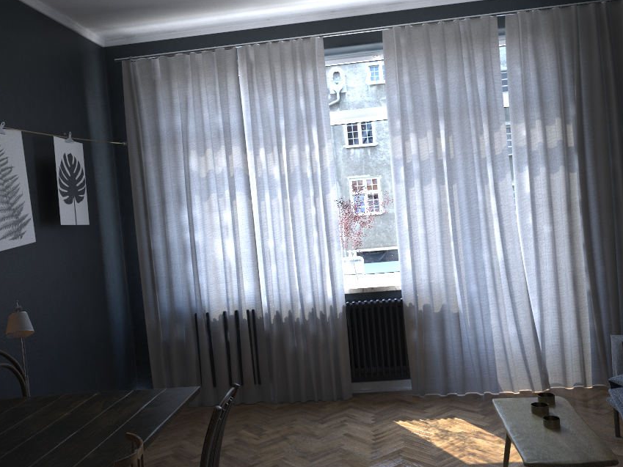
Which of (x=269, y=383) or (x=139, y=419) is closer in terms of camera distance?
(x=139, y=419)

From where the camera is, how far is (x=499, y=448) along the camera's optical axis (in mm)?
3789

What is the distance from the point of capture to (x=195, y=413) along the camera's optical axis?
4.99 m

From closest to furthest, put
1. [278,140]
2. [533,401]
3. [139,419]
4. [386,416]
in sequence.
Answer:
[139,419], [533,401], [386,416], [278,140]

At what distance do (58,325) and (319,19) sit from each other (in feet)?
9.71

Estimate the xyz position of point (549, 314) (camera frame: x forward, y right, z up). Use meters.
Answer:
(4.83, 1.76, -0.60)

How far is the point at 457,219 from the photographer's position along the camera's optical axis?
15.8ft

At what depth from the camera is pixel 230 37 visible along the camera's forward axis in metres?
5.16

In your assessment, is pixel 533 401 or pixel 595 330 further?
pixel 595 330

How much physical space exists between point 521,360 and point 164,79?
11.3 ft

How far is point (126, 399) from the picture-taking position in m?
2.83

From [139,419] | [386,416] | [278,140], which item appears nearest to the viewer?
[139,419]

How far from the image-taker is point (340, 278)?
498 cm

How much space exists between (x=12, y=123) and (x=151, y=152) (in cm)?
133

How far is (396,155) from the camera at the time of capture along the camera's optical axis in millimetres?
4881

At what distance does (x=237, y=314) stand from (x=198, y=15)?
2.29 m

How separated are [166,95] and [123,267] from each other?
144 cm

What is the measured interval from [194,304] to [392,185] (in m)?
1.82

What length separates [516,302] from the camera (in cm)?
477

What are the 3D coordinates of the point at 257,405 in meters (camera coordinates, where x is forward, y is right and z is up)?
(5.05, -0.42, -1.34)

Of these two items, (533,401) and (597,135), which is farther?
(597,135)

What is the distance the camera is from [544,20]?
15.5ft

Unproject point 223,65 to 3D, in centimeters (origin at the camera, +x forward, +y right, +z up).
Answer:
(498, -67, 129)
